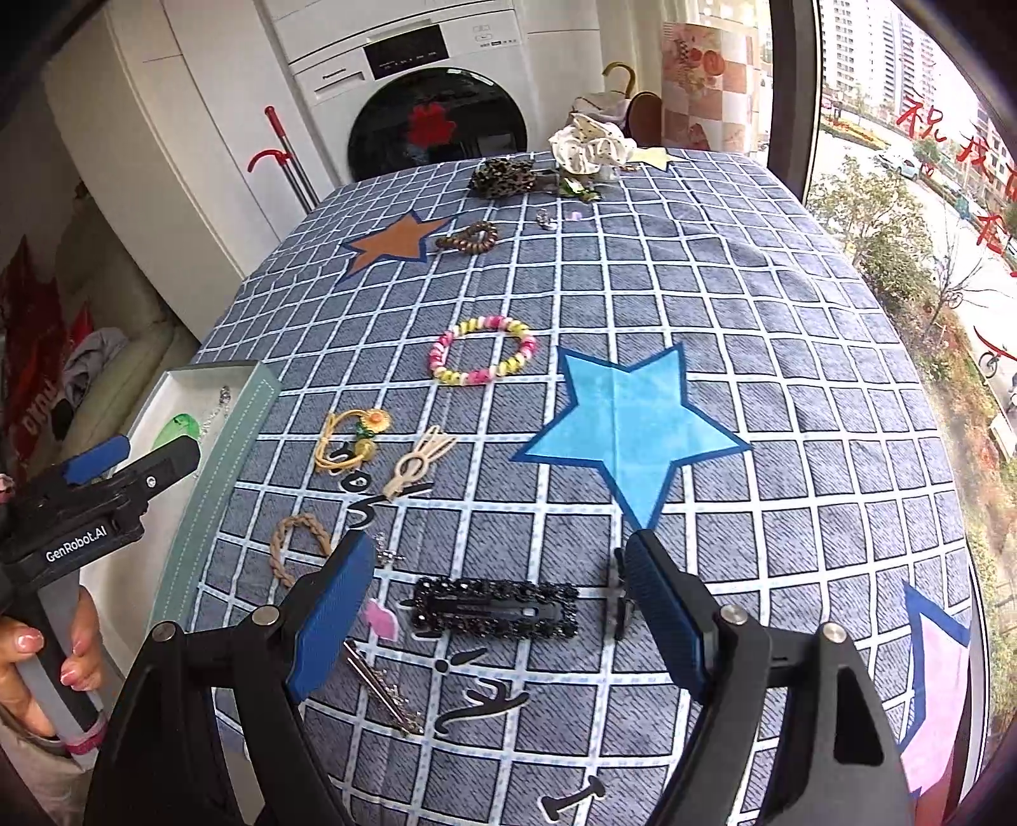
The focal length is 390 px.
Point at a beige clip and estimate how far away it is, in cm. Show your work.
Pixel: (432, 445)
Edges: (384, 495), (444, 433)
Apparent span = sqrt((444 - 384)^2 + (495 - 433)^2) = 86 px
Physical span ≈ 5.2 cm
Depth = focal length * physical span / apparent span = 390 * 5.2 / 86 = 23.6 cm
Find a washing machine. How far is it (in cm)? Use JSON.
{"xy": [421, 107], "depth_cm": 73.6}
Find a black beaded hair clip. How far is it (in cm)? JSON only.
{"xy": [468, 606], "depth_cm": 17.6}
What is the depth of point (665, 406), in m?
0.22
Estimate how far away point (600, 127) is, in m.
0.32
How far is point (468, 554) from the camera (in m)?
0.20
